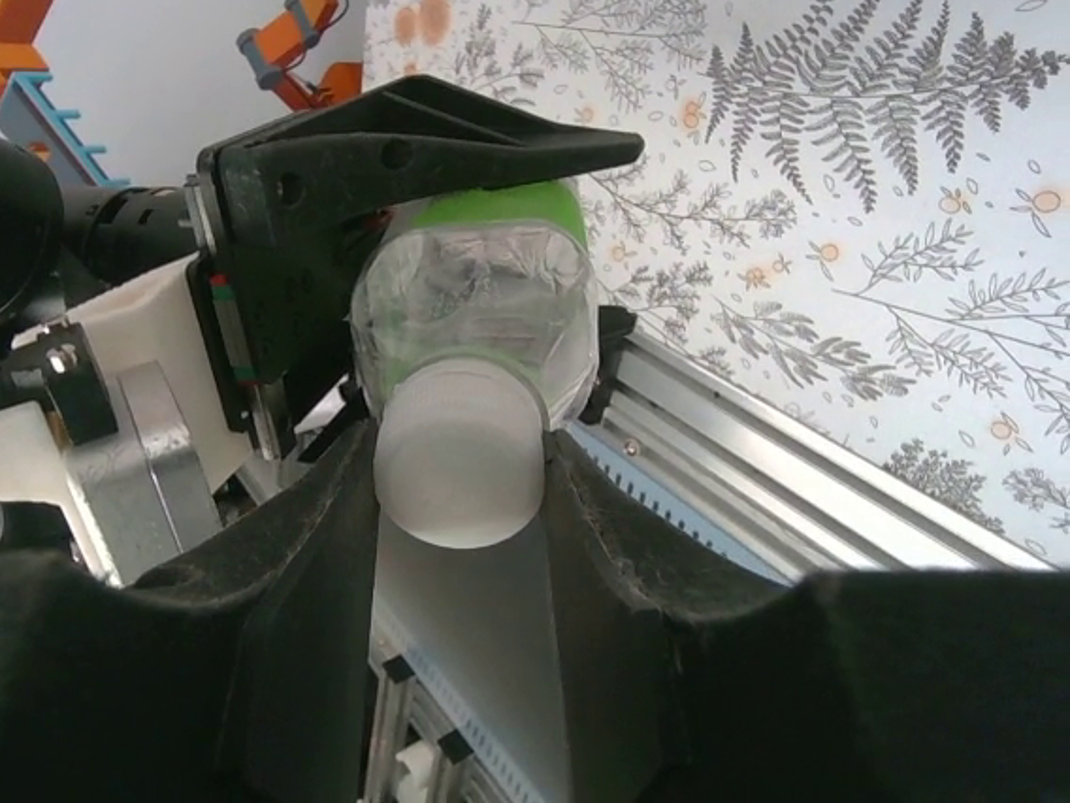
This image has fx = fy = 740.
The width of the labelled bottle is 5.9 centimeters.
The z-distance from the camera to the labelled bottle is 16.8 centimeters.
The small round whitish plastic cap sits 13.4 centimeters from the camera.
